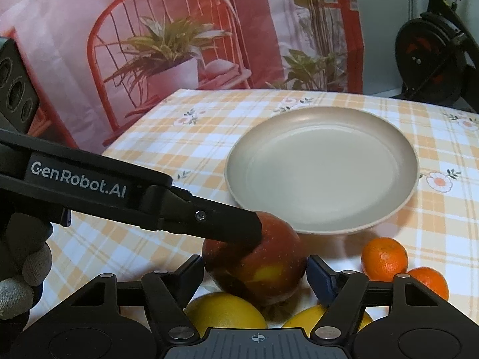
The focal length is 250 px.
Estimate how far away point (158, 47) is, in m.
0.502
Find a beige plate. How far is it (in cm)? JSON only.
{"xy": [332, 171], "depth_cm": 26.0}
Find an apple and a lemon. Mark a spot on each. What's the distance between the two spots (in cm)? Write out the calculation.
Apple: at (263, 274), depth ≈ 13.0 cm
Lemon: at (217, 309), depth ≈ 11.7 cm
Difference in the image plane ≈ 2.8 cm
Depth difference = 13.0 - 11.7 = 1.3 cm
Total distance = √(difference in the image plane² + depth difference²) = √(2.8² + 1.3²) = 3.1 cm
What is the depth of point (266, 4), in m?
0.549
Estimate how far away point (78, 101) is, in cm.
47.3
